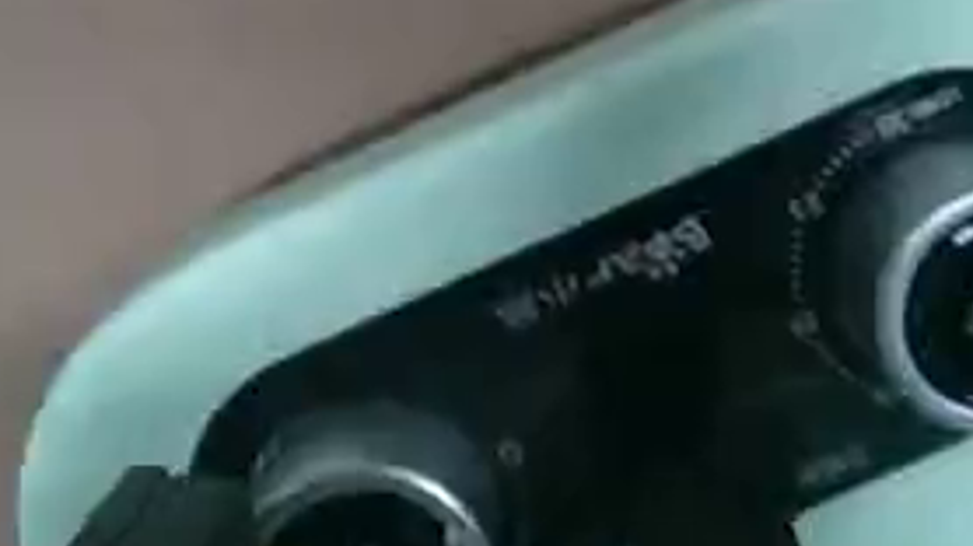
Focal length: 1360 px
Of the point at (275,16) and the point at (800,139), the point at (800,139) is higher.
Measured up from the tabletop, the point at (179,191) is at zero centimetres.
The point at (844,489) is six centimetres above the tabletop.
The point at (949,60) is six centimetres above the tabletop.
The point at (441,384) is seven centimetres above the tabletop.
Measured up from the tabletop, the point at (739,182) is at six centimetres.
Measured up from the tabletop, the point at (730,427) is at six centimetres.
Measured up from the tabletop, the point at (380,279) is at six centimetres.
